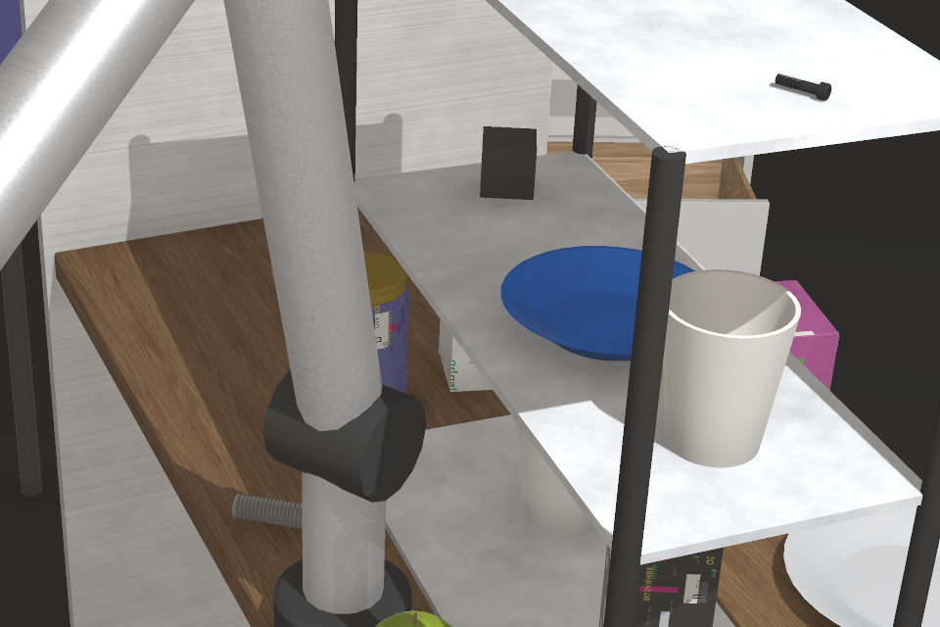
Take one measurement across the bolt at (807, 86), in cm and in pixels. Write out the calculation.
Physical size ≈ 3.1 cm
Opposite edges: (775, 79), (829, 92)
Size in pixels = √((829 - 775)² + (92 - 79)²) = 56 px
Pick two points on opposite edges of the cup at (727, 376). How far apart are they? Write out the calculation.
Physical size ≈ 11.8 cm
Opposite edges: (717, 466), (739, 272)
Size in pixels = √((739 - 717)² + (466 - 272)²) = 195 px
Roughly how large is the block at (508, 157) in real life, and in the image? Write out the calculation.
Physical size ≈ 5.7 cm
Opposite edges: (506, 198), (510, 127)
Size in pixels = √((510 - 506)² + (198 - 127)²) = 71 px
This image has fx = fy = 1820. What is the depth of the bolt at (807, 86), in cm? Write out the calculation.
Distance = focal length × physical size / size in pixels = 1820 × 3.1 / 56 = 100.8 cm
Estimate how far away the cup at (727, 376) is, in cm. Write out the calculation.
Distance = focal length × physical size / size in pixels = 1820 × 11.8 / 195 = 110.1 cm
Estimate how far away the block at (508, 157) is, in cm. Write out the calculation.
Distance = focal length × physical size / size in pixels = 1820 × 5.7 / 71 = 146.1 cm
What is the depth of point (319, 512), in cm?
126.3
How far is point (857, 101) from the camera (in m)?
0.96
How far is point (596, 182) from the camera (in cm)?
143.3
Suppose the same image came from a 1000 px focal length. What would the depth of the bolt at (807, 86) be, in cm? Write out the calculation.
Distance = focal length × physical size / size in pixels = 1000 × 3.1 / 56 = 55.4 cm
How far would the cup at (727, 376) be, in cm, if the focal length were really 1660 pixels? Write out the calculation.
Distance = focal length × physical size / size in pixels = 1660 × 11.8 / 195 = 100.5 cm
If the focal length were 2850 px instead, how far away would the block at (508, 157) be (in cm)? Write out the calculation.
Distance = focal length × physical size / size in pixels = 2850 × 5.7 / 71 = 228.8 cm
